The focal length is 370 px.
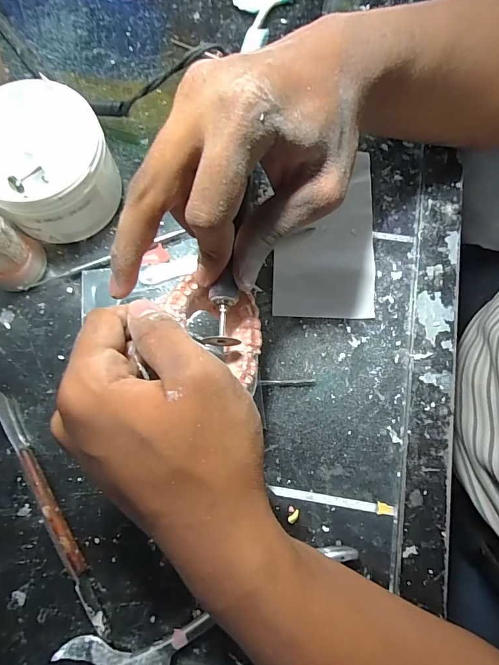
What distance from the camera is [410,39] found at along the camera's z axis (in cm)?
20.4

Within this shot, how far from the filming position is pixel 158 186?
168 millimetres

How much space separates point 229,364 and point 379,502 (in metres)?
0.144

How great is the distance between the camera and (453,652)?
17.9 centimetres

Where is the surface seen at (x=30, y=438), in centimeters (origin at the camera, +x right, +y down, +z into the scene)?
(-15.4, 7.5, 24.8)

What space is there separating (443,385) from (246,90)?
0.754ft

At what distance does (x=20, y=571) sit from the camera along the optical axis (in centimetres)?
22.7

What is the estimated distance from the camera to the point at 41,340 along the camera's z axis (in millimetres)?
267

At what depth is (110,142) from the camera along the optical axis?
0.310 metres

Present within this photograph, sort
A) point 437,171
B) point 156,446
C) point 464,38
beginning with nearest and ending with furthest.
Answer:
point 156,446 → point 464,38 → point 437,171

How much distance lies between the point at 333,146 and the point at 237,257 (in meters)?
0.069

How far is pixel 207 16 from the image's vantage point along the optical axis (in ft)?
1.131

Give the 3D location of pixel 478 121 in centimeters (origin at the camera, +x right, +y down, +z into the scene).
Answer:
(15.9, -14.7, 27.0)

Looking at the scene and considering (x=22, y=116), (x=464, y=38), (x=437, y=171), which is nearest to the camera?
(x=464, y=38)

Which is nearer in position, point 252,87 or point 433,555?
point 252,87

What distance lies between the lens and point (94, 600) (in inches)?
8.88

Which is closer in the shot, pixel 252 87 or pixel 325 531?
pixel 252 87

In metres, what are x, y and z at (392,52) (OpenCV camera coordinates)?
(0.073, -0.144, 0.197)

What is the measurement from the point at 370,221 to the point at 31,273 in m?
0.262

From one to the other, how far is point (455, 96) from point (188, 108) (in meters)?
0.182

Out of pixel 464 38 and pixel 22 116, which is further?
pixel 22 116

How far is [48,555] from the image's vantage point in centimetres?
23.1

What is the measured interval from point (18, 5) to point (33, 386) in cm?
35.9
